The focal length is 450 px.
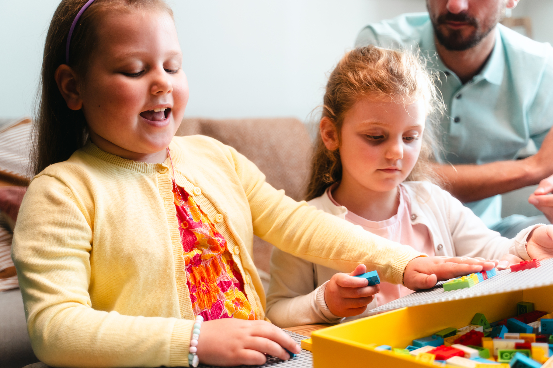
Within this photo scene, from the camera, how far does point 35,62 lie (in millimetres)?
1463

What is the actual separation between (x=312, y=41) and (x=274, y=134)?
0.70 meters

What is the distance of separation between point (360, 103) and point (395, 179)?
0.17 meters

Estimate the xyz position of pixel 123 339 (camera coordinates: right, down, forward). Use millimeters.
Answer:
(-180, 184, 535)

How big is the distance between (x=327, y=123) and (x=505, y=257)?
17.9 inches

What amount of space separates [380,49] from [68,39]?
635 millimetres

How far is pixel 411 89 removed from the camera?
2.97 feet

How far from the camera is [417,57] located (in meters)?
1.07

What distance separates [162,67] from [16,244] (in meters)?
0.31

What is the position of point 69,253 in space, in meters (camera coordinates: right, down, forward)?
(-0.27, 0.09, 0.58)

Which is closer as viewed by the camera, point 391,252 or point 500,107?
point 391,252

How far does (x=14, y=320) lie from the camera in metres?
0.96

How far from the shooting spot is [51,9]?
4.79 ft

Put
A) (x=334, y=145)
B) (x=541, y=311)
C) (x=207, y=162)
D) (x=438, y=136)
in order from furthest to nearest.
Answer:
(x=438, y=136) → (x=334, y=145) → (x=207, y=162) → (x=541, y=311)

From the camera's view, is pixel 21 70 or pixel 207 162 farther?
pixel 21 70

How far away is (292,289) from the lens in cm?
91

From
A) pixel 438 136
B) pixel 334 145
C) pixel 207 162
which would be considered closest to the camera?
pixel 207 162

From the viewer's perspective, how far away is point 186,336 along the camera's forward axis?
0.55 metres

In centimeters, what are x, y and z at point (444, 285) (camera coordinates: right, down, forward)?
(22, 13, 58)

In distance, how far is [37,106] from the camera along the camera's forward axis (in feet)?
2.64

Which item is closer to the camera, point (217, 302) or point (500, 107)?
point (217, 302)

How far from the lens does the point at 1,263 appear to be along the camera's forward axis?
1.10m

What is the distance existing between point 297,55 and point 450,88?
0.79 meters
